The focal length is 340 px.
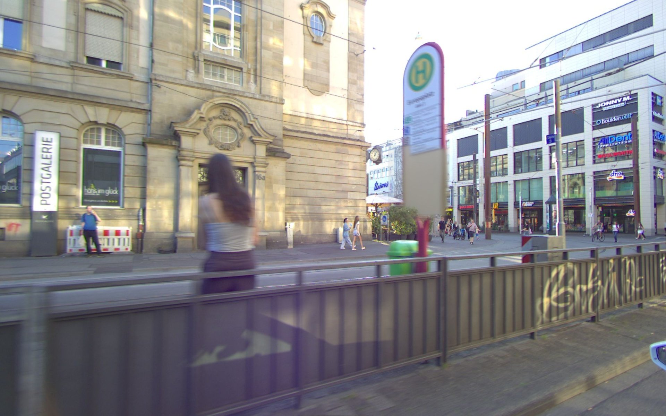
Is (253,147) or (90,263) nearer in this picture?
(90,263)

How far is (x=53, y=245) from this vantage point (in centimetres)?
1328

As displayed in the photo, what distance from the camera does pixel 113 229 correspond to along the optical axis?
1423cm

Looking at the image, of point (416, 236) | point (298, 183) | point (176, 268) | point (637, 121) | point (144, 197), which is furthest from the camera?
point (637, 121)

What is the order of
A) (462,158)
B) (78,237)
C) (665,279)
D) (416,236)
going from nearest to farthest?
(416,236)
(665,279)
(78,237)
(462,158)

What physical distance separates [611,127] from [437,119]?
178 ft

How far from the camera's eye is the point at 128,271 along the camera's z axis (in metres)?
9.60

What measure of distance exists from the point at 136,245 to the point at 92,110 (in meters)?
5.78

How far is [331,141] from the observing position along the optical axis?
69.9 feet

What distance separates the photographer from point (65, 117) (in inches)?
552

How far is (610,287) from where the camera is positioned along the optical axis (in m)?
4.85

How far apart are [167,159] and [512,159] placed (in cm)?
5461

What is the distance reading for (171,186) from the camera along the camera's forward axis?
1536 cm

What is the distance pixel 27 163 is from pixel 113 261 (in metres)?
6.44

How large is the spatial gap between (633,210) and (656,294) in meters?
41.9

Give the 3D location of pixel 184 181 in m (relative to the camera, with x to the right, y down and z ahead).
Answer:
(-6.72, -1.26, 15.15)

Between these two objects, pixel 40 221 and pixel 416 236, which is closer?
pixel 416 236

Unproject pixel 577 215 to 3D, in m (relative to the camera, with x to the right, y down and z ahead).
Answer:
(39.02, 0.72, 55.21)

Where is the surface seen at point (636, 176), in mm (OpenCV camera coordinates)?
(36604, -4022, 41535)

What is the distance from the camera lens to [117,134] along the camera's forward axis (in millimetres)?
15336

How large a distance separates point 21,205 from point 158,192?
4.74 metres

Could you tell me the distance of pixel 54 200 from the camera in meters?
13.5

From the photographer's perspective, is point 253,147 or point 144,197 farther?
point 253,147
